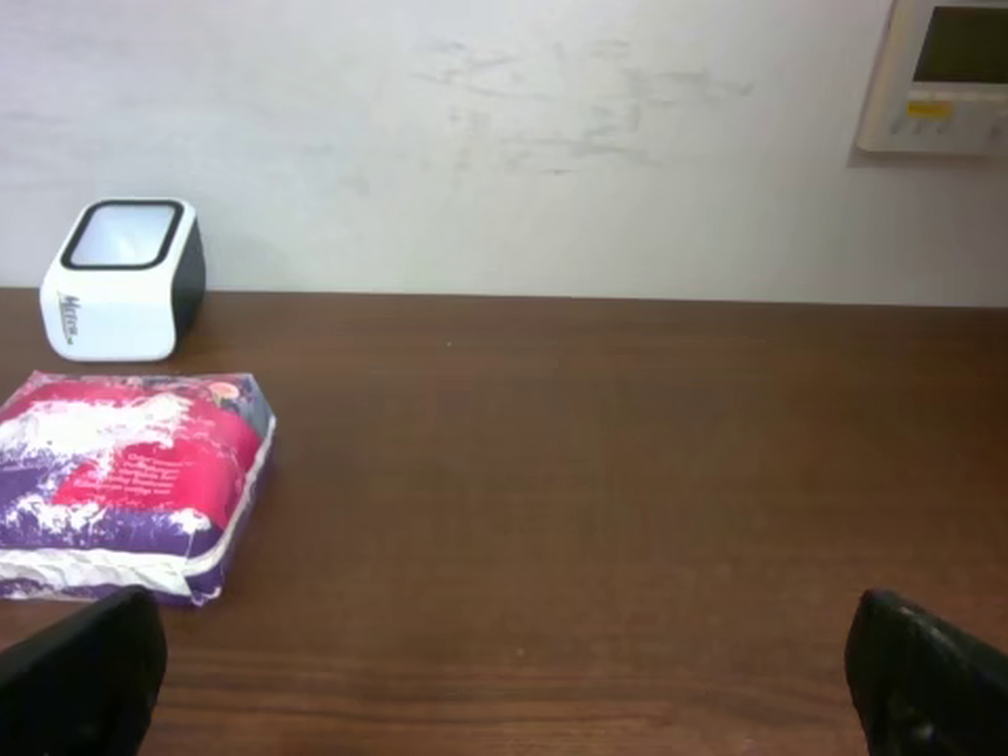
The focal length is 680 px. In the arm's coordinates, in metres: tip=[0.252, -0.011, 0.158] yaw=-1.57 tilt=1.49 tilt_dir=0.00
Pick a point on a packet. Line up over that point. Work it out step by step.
Packet: pixel (87, 488)
Going straight down, the gripper lands: below the picture
Error right in the picture ~ -0.172 m
Error up in the picture ~ 0.158 m
Picture right, in the arm's axes = (cos(yaw), sin(yaw)) = (cos(-1.57), sin(-1.57)) = (0.001, -1.000)
Picture up, in the arm's axes = (-sin(yaw), cos(yaw)) = (1.000, 0.001)
Move = error right * picture right + error up * picture up = -0.172 * (0.001, -1.000) + 0.158 * (1.000, 0.001) = (0.158, 0.172) m
Goal = tip + move = (0.252, -0.011) + (0.158, 0.172) = (0.410, 0.161) m
Distance to move = sqrt(0.158**2 + 0.172**2) = 0.234 m
Lined up before the move (within 0.02 m)? 0.234 >= 0.02, so no
